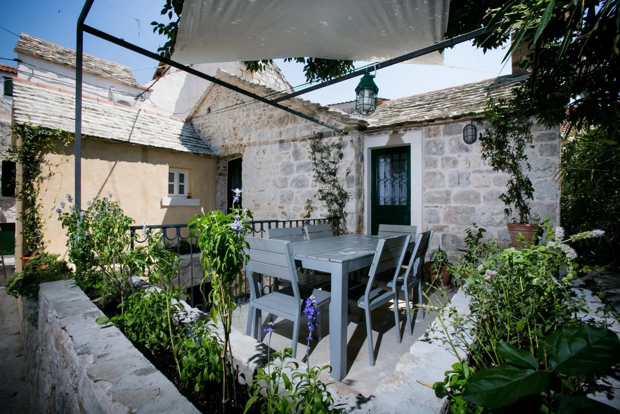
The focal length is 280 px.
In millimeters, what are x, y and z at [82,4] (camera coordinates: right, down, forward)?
(-2021, -1795, 2523)

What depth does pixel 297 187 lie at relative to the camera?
5969 mm

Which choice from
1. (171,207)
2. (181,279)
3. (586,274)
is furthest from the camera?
(171,207)

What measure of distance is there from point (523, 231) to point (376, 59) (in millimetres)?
2888

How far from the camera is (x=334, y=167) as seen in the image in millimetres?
5434

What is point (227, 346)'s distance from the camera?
1.23 m

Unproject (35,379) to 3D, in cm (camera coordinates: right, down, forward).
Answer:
(-219, 137, 226)

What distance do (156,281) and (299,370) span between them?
1.28m

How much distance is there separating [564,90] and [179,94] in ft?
39.5

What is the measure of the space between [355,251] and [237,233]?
1.75 m

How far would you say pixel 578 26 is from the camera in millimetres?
1711

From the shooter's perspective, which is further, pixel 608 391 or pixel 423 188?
pixel 423 188

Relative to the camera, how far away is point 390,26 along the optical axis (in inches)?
117

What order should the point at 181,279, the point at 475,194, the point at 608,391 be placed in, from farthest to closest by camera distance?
the point at 181,279 > the point at 475,194 > the point at 608,391

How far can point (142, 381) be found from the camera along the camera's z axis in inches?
43.6

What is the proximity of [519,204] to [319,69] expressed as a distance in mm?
3702

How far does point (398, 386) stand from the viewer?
109 centimetres

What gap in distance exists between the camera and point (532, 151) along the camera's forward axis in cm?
404

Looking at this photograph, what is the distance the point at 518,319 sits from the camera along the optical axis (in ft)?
4.21

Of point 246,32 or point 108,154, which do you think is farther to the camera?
point 108,154

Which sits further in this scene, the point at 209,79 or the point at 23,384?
the point at 209,79

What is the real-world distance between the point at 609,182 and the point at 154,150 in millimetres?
7592

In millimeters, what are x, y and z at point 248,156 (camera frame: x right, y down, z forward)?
(-1483, -1222, 6855)
